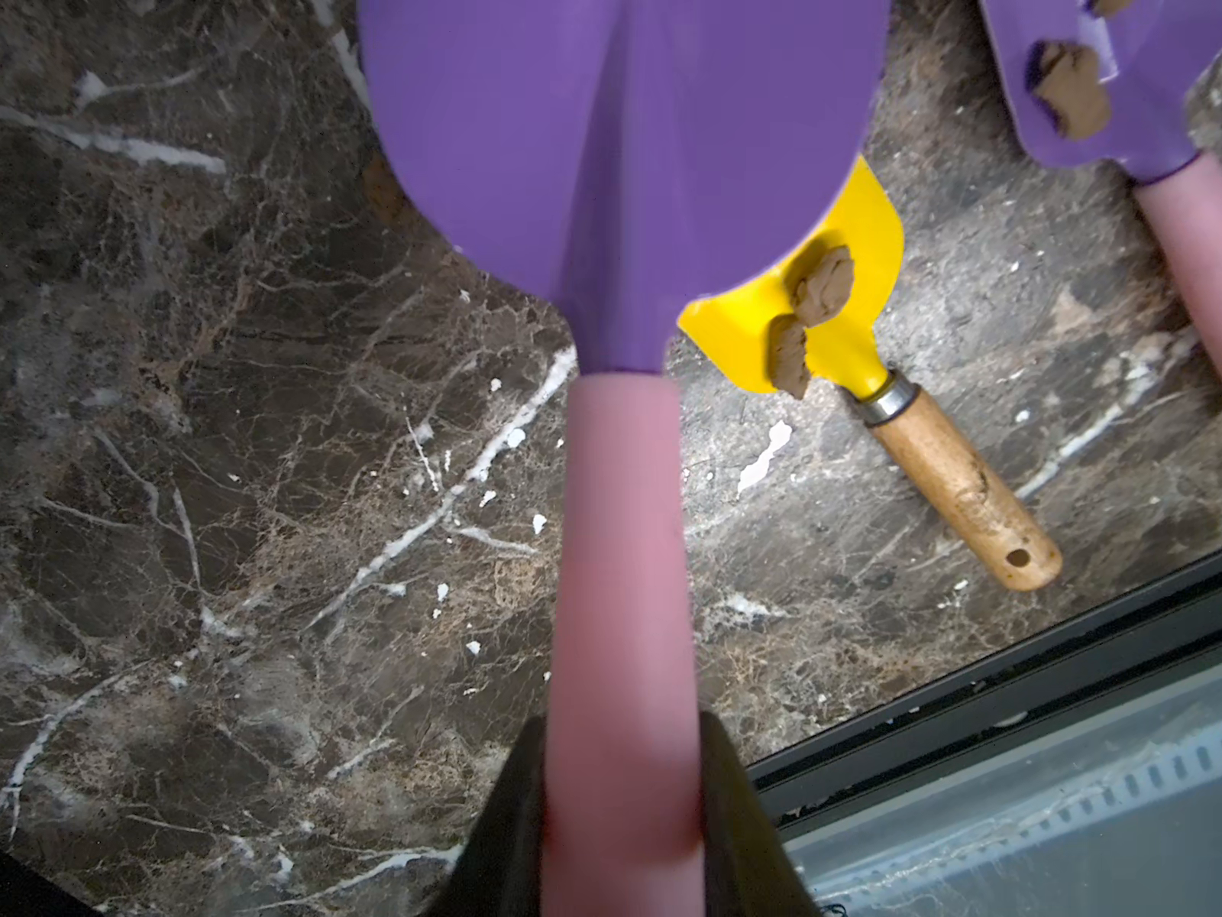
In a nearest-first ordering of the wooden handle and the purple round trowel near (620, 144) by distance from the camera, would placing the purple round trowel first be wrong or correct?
Correct
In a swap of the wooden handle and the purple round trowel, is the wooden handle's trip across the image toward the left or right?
Left
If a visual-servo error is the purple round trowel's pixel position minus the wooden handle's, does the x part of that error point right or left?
Left
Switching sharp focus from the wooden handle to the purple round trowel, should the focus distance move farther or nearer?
Nearer
